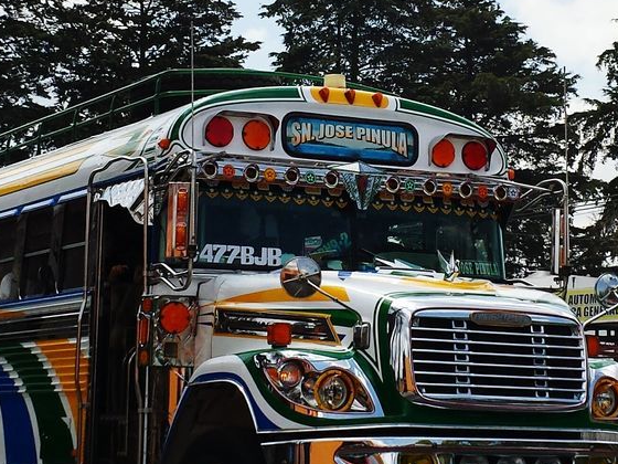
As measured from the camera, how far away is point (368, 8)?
49205 mm

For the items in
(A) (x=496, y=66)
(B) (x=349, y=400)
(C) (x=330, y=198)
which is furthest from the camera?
(A) (x=496, y=66)

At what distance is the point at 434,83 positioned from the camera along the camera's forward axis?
51378 mm

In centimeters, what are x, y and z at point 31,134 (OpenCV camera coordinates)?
(-262, -92, 1313)

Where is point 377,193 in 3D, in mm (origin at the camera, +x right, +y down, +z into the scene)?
(468, -259, 9528)

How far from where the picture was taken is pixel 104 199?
991cm

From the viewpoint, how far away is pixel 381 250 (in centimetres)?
939

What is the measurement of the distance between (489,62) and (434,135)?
42.8m

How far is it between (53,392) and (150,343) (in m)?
1.56

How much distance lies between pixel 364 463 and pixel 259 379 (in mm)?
801

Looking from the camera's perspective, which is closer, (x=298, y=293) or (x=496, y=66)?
(x=298, y=293)

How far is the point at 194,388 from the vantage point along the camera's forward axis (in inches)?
336

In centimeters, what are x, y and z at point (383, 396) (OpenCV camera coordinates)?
(42, 92, 785)

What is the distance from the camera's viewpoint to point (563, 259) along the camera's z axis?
9.92 meters

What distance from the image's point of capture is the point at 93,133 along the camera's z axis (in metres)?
11.7

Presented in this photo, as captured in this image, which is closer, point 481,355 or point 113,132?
point 481,355

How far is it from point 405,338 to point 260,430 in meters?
0.97

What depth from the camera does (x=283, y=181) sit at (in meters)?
9.15

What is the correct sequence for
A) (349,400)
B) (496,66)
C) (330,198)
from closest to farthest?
(349,400) → (330,198) → (496,66)

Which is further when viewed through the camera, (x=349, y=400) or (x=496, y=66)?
(x=496, y=66)

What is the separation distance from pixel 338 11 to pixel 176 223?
41.1 meters

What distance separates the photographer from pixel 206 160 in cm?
901

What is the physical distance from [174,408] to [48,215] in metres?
2.59
